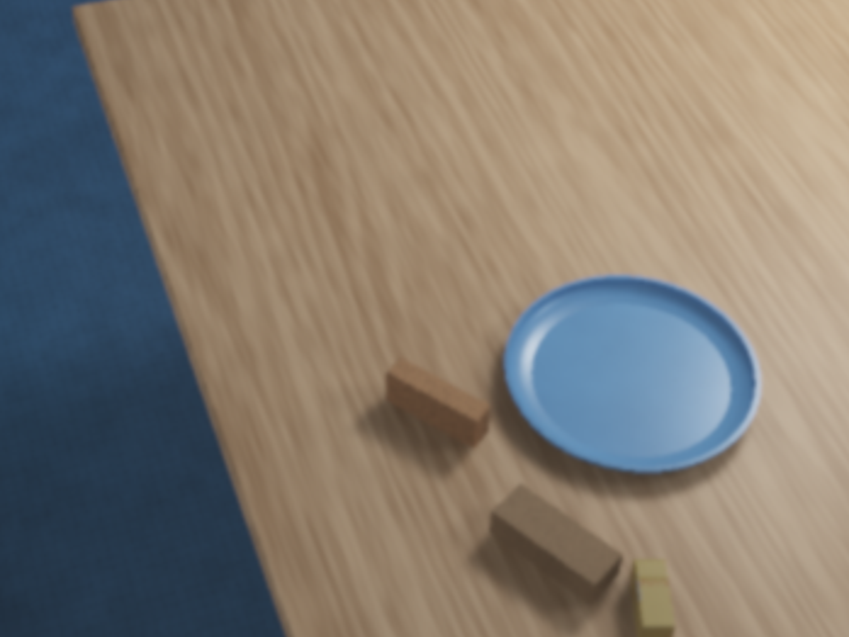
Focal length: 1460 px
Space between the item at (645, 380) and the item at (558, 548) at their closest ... 2.1 inches
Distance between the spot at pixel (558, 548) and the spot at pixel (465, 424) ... 5.2 inches
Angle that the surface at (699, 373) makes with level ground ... 0°
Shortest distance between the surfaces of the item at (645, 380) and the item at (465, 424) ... 1.1 inches
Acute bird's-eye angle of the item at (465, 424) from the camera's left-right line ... 35°
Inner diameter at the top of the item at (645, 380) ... 8.0 inches
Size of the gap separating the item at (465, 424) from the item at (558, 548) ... 2.4 inches
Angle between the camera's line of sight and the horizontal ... 48°
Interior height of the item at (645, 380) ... 0.5 inches
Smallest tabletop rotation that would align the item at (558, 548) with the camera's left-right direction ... 41°
